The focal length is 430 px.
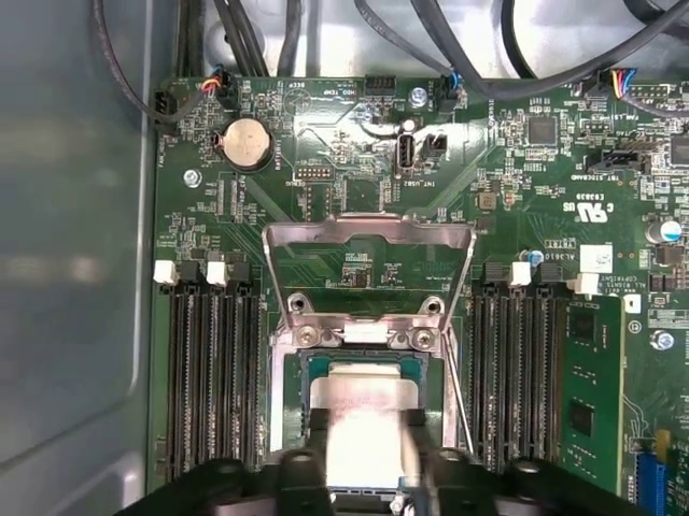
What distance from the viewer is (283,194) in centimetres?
17.9

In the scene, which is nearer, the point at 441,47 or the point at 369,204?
the point at 441,47

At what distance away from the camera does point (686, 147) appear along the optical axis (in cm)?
17.3

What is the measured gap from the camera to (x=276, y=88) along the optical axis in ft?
0.593

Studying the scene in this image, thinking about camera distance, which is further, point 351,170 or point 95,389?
point 351,170

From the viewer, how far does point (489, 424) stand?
6.76 inches

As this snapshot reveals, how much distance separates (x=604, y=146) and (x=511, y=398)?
0.111 m

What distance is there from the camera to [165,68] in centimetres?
18.7

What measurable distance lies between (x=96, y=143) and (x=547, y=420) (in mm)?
198

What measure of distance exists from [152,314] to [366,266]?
0.092 m

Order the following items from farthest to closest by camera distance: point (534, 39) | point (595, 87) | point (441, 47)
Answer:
point (534, 39)
point (595, 87)
point (441, 47)

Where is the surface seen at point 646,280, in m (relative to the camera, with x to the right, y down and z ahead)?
(0.125, 0.007, 0.173)

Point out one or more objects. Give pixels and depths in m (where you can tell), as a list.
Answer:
- cpu cover [367,224]
- green board [517,183]: 0.176 m

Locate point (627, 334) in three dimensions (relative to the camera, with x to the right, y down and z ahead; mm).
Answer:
(116, 29, 173)

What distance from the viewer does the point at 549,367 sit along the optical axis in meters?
0.170

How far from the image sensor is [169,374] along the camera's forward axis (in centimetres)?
17.7

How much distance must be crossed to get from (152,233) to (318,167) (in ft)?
0.248

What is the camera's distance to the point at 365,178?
17.8 cm
